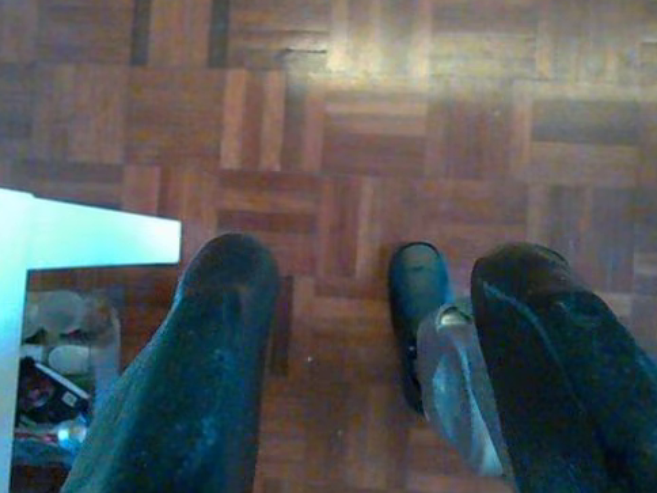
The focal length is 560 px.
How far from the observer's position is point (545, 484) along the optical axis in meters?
0.07

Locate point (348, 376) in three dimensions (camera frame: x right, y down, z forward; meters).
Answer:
(0.023, 0.162, 0.680)

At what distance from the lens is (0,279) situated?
282 mm

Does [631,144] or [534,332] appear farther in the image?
[631,144]

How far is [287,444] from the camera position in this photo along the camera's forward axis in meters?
0.69

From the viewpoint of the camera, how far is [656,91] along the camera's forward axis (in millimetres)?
658

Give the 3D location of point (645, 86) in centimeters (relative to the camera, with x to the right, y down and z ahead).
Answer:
(38.7, -19.6, 65.9)

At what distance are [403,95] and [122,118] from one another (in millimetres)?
356

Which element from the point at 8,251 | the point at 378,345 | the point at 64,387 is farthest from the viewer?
the point at 378,345

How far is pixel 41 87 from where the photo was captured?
0.70 meters

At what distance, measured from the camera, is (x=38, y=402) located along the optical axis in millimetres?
591

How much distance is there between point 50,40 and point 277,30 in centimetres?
29.3

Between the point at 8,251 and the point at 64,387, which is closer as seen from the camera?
the point at 8,251

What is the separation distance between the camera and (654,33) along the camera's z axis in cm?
65.8

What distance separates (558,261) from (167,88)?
2.223ft

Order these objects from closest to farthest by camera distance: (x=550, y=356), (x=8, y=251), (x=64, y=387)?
(x=550, y=356) < (x=8, y=251) < (x=64, y=387)

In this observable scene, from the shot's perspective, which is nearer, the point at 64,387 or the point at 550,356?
the point at 550,356

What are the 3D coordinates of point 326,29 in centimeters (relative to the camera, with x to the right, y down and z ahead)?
(-0.4, -27.1, 67.7)

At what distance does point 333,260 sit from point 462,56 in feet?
0.98

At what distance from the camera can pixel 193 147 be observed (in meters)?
0.69

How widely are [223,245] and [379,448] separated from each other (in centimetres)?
64.7

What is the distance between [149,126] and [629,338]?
0.70 metres

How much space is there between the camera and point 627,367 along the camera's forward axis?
2.50 inches
